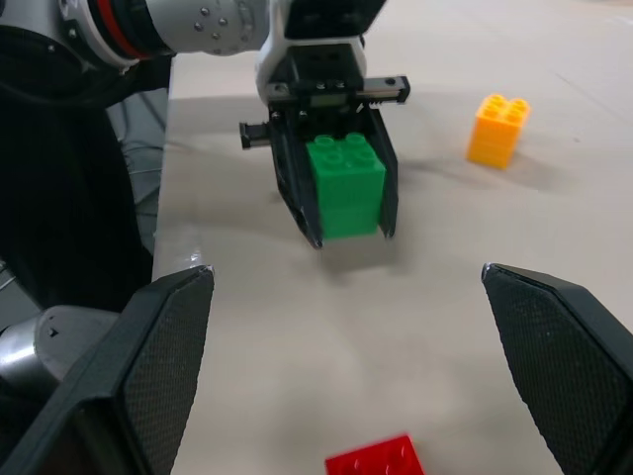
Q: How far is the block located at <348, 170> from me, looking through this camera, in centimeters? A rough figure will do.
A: 19cm
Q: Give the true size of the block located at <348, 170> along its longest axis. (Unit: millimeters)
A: 52mm
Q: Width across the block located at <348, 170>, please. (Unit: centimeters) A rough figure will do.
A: 3cm
